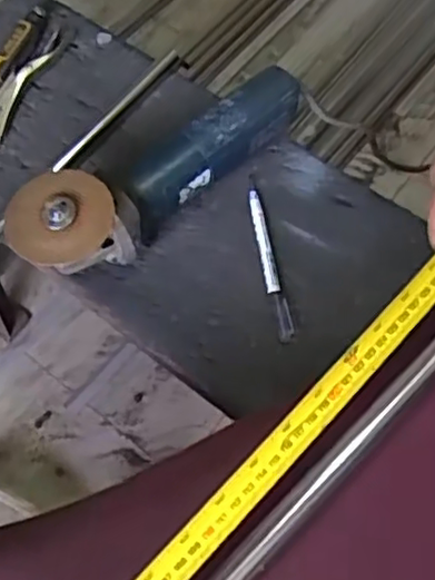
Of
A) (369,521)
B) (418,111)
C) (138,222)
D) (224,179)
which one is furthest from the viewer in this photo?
(418,111)

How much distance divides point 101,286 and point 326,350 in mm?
210

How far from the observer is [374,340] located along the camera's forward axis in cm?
40.5

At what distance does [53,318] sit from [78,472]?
0.230 metres

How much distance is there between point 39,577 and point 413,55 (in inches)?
40.78

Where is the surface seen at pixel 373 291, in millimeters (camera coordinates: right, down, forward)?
(138, 1, 648)

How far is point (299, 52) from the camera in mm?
1227

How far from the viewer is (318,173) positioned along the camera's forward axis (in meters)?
0.696

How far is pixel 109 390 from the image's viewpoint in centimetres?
104.3

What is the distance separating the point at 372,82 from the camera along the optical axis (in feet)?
3.857

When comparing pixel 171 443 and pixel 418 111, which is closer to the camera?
pixel 171 443

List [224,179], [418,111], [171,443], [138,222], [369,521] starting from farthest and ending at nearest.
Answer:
[418,111] → [171,443] → [224,179] → [138,222] → [369,521]

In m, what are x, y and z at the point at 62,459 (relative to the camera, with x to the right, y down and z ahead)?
(-0.212, 0.231, 1.007)

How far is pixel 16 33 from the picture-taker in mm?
752

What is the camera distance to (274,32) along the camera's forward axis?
123.6 centimetres

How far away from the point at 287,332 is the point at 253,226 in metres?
0.109

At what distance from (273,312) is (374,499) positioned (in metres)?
0.264

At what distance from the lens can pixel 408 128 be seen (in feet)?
3.829

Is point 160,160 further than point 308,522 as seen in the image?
Yes

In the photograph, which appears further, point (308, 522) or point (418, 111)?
point (418, 111)

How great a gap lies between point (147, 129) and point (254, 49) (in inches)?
22.48

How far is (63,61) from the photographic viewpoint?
76.5cm

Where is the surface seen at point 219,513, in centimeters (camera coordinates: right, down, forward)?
(0.1, 11.3, 37.5)
